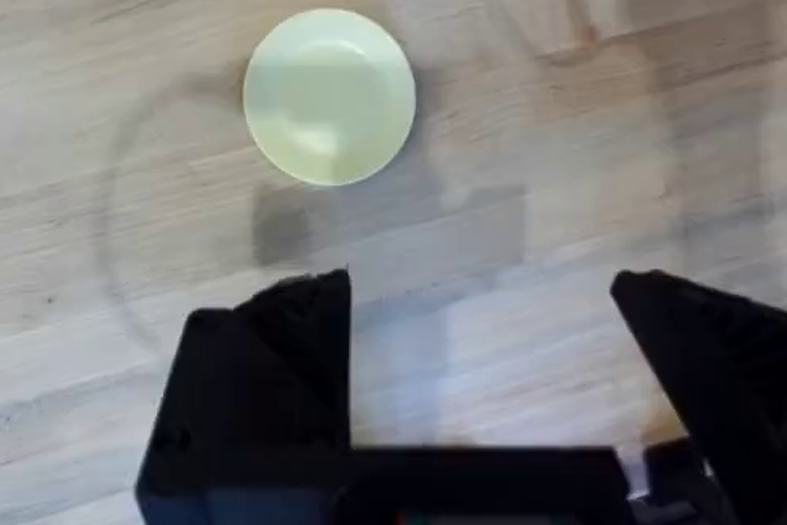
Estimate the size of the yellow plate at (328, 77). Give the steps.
Actual size ≈ 11.4 cm
Edge pixels: (329, 10), (329, 184)
Size in the image = 184 - 10 = 174 px
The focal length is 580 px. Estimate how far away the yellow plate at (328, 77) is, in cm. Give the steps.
Depth = focal length × actual size / size in the image = 580 × 11.4 / 174 = 38.0 cm
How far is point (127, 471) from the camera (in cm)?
43.0
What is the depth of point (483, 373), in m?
0.443
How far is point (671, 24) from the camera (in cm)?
40.9
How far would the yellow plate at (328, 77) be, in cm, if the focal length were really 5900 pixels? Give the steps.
Depth = focal length × actual size / size in the image = 5900 × 11.4 / 174 = 386.6 cm
